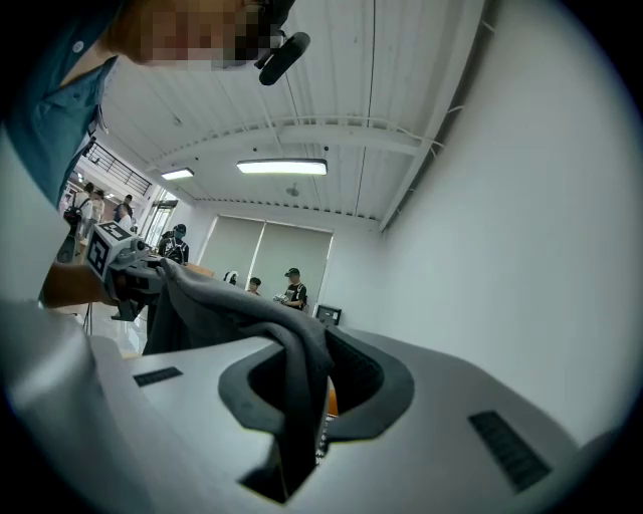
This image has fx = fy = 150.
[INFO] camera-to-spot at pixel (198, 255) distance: 11.2 feet.
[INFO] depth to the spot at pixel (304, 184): 7.8 feet.
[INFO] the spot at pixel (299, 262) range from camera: 10.4 feet.
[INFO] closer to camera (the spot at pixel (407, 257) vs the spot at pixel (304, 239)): The spot at pixel (407, 257).
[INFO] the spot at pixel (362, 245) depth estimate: 9.8 feet.
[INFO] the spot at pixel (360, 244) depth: 9.8 feet.
